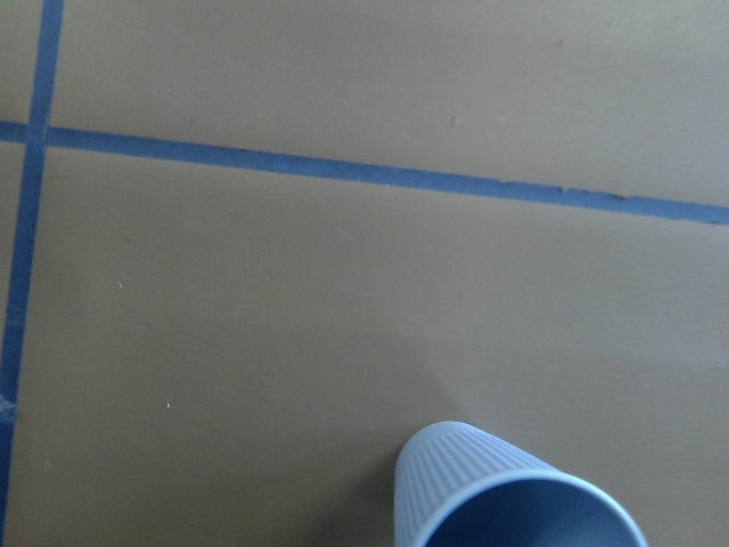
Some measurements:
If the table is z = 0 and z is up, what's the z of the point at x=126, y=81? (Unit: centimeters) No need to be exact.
0 cm.

